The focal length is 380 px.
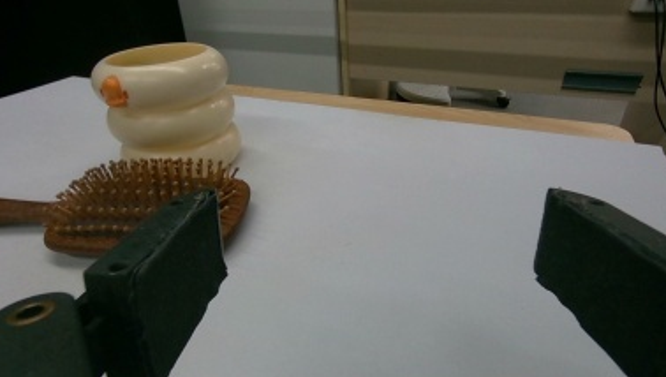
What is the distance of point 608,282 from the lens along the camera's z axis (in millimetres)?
76

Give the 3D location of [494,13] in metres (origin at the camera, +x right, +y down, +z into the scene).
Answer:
(0.524, -0.570, 1.214)

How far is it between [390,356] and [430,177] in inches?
6.65

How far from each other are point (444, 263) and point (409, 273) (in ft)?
0.076

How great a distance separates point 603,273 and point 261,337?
15.8cm

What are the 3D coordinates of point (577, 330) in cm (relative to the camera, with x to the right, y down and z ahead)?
(11.9, 6.9, 18.3)

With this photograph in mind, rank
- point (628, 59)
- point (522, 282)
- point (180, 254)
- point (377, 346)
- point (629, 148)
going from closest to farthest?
point (180, 254) < point (377, 346) < point (522, 282) < point (629, 148) < point (628, 59)

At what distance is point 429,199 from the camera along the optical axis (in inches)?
11.22

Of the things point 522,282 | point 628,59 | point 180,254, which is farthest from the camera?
point 628,59

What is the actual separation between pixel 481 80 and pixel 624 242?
1.435 metres

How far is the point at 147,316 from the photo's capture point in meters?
0.066

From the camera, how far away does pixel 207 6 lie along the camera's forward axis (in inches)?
63.74

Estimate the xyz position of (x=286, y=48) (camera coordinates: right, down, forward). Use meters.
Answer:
(-0.189, -0.572, 1.558)

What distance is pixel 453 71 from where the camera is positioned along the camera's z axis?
1383 mm

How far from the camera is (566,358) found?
0.562ft

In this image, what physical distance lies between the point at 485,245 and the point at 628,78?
1.293m

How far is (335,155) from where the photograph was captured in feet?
1.167

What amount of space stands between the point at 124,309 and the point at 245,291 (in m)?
0.162

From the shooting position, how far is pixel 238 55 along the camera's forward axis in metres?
1.664

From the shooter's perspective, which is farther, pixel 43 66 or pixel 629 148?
pixel 43 66

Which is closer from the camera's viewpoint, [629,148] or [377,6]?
[629,148]

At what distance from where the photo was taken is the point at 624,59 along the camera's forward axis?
3.711 feet

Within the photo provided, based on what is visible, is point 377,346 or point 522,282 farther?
point 522,282
